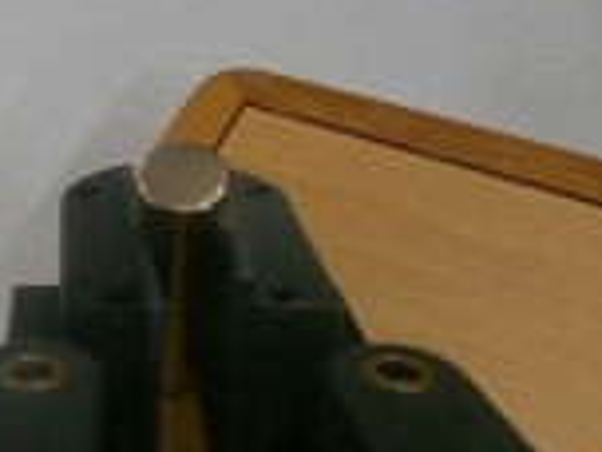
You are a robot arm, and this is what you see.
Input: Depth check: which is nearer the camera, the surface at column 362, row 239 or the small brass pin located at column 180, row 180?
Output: the small brass pin located at column 180, row 180
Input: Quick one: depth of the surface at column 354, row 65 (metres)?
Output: about 0.196 m
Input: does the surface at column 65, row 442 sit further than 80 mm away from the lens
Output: no
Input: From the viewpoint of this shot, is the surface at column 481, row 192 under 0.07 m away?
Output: no
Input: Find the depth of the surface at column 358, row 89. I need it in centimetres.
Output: about 19.3 cm
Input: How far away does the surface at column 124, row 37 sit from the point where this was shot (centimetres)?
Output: about 16.5 cm
